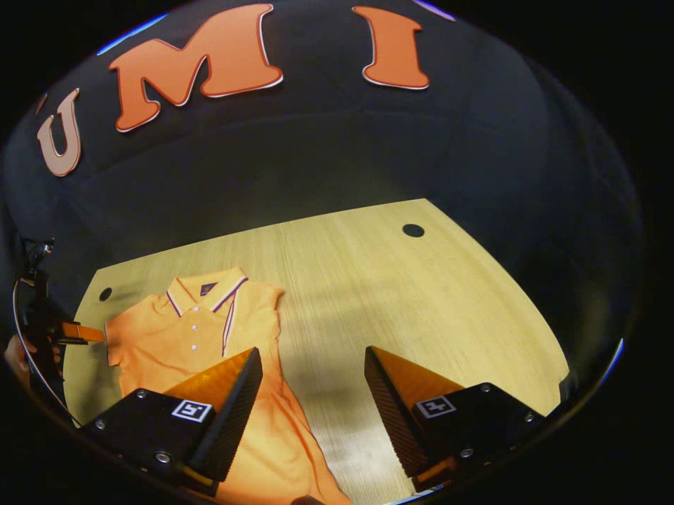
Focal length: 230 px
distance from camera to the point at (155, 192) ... 37.4 centimeters.
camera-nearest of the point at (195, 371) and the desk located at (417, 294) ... The point at (195, 371).
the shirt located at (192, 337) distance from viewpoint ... 27.8 centimeters.
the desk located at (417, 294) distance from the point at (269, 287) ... 24.1 centimeters.
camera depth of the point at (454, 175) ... 56.0 centimeters.
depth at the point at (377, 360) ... 12.4 centimeters.
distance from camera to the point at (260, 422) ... 17.7 centimeters.
